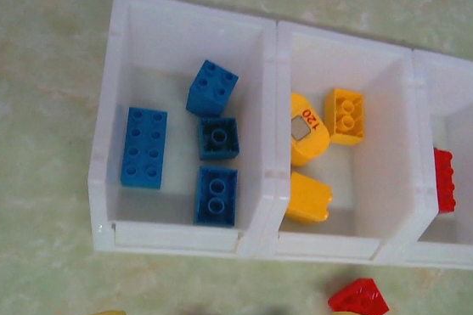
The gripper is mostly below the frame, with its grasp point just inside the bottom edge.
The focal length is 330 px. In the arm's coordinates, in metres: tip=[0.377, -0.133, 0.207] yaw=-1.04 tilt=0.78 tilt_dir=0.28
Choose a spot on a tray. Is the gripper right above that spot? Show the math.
Tray: at (268, 169)
Spot straight below the gripper: (173, 292)
Error right in the picture ≈ 0.054 m
Error up in the picture ≈ 0.084 m
Picture right, in the arm's axes = (cos(yaw), sin(yaw)) = (cos(-1.04), sin(-1.04)) = (0.506, -0.862)
Picture up, in the arm's axes = (-sin(yaw), cos(yaw)) = (0.862, 0.506)
Move = error right × picture right + error up × picture up = 0.054 × (0.506, -0.862) + 0.084 × (0.862, 0.506) = (0.100, -0.004) m
Target = tip + move = (0.377, -0.133) + (0.100, -0.004) = (0.477, -0.137) m
Length of the move = √(0.100² + (-0.004)²) = 0.100 m
Lined up (within 0.02 m)? 0.100 ≥ 0.02, so no
